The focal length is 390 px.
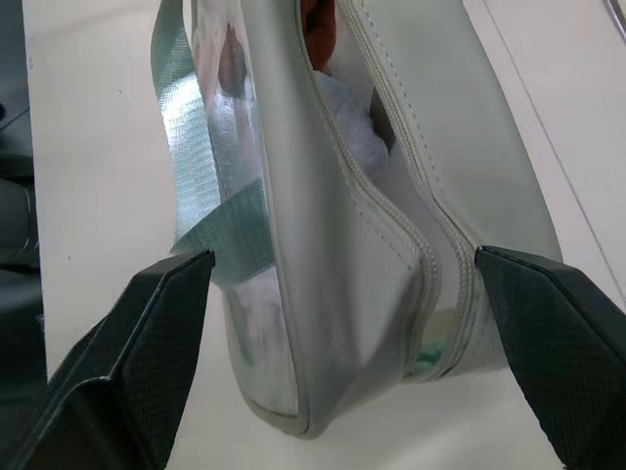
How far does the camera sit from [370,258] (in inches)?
3.83

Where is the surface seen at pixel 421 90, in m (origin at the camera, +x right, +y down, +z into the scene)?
(0.031, -0.040, 0.107)

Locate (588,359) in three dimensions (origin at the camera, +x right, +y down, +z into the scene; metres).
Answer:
(0.046, 0.021, 0.063)

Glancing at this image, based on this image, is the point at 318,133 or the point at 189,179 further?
the point at 189,179

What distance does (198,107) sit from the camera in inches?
6.76

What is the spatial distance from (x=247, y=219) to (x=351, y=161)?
3.3 cm

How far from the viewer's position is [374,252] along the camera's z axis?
3.81 inches

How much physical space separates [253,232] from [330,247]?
29mm

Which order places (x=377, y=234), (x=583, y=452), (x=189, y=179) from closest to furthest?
(x=583, y=452)
(x=377, y=234)
(x=189, y=179)

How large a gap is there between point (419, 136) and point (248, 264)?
0.06 meters

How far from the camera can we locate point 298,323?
87mm

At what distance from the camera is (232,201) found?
10.9 centimetres

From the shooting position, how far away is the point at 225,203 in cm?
11.0

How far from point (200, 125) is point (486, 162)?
0.391 ft

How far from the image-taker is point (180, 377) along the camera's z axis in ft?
0.25

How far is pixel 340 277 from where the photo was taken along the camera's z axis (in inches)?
3.67

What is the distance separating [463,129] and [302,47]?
0.05 metres

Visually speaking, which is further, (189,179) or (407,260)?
(189,179)

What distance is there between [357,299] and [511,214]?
1.92 inches

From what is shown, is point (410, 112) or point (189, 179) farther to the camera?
point (189, 179)

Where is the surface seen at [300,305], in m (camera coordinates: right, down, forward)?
(-0.002, 0.016, 0.085)

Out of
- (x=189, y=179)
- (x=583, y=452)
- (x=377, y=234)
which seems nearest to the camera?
(x=583, y=452)

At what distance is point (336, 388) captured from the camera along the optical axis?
92 mm
